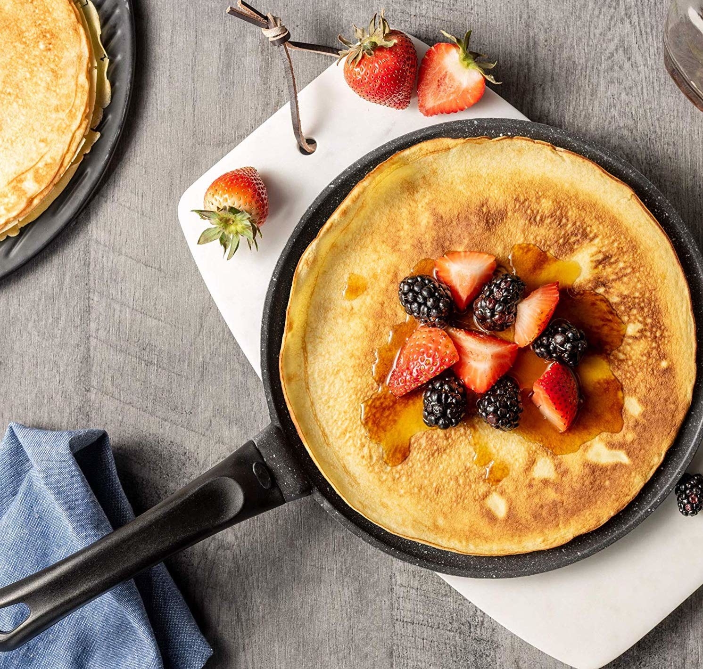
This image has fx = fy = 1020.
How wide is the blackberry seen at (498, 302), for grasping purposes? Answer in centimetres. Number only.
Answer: 2.1
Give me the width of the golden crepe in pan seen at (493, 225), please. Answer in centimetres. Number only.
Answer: 21.4
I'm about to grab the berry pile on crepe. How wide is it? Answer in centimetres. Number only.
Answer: 10.3
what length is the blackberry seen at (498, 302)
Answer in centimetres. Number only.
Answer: 3.1
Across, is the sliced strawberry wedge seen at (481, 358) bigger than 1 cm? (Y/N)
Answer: Y
